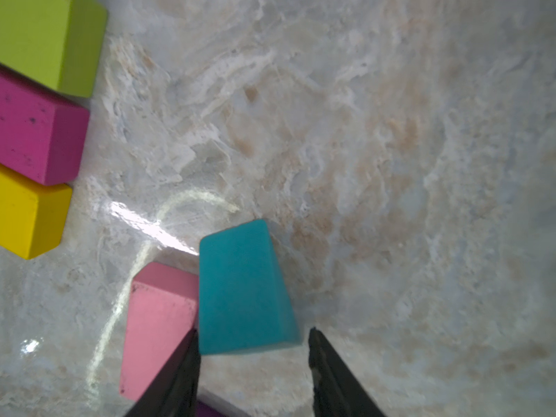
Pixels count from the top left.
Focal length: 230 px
> Measured from the camera, is point (390, 378) farther than point (64, 150)?
(A) Yes
(B) No
(A) Yes
> What's the range from the camera to point (488, 203)?
(A) 16.9 cm
(B) 9.2 cm
(B) 9.2 cm
> What distance is point (367, 95) from the camera at?
(A) 8.5 cm
(B) 17.4 cm
(A) 8.5 cm
> Where along the depth axis is point (411, 143), counting from the camera?
(A) 8.8 cm
(B) 30.5 cm
(C) 56.8 cm
(D) 16.4 cm
(A) 8.8 cm
> How far is point (26, 30) from me, looking through this camera?
(A) 6.8 cm
(B) 1.4 cm
(C) 3.1 cm
(D) 0.7 cm
(A) 6.8 cm
